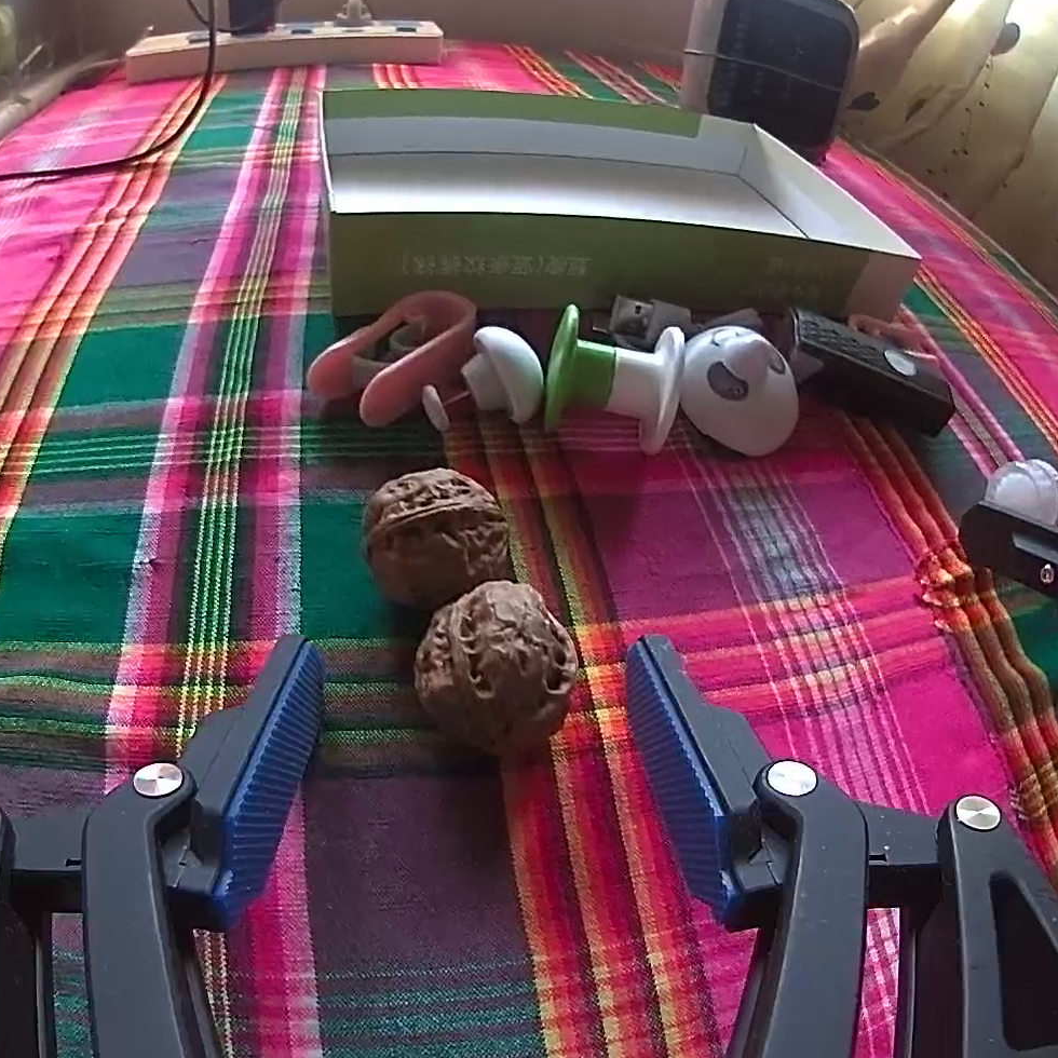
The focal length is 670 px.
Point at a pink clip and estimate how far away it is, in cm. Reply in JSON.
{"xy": [432, 327], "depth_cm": 18.5}
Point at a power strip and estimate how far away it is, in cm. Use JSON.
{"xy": [295, 44], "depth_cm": 42.0}
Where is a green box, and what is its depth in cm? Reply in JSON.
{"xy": [403, 171], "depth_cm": 27.9}
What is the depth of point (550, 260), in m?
0.197
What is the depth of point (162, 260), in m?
0.221
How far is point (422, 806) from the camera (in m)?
0.110
